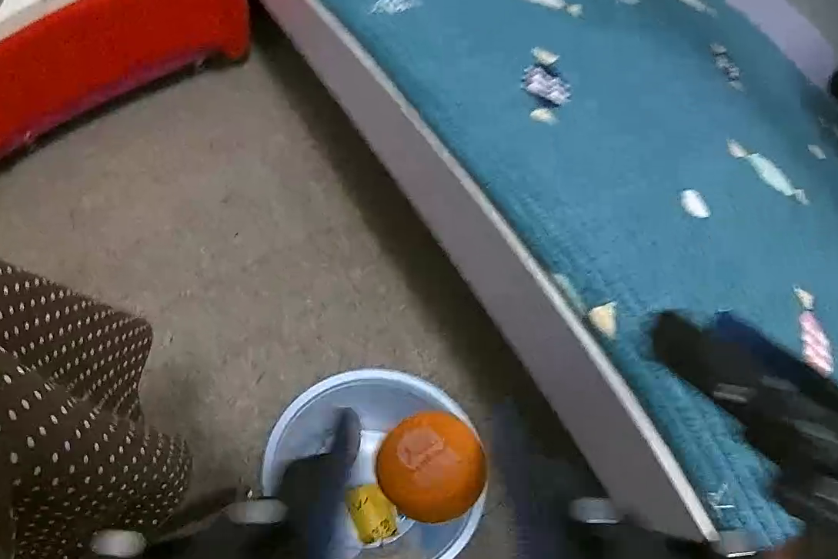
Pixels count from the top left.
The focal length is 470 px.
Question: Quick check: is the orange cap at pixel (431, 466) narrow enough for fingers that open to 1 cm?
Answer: no

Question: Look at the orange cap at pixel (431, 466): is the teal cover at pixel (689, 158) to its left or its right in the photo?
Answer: right

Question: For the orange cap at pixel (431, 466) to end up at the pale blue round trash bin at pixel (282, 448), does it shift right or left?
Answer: left

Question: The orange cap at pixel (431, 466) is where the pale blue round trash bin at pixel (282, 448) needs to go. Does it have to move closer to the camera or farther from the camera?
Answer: closer

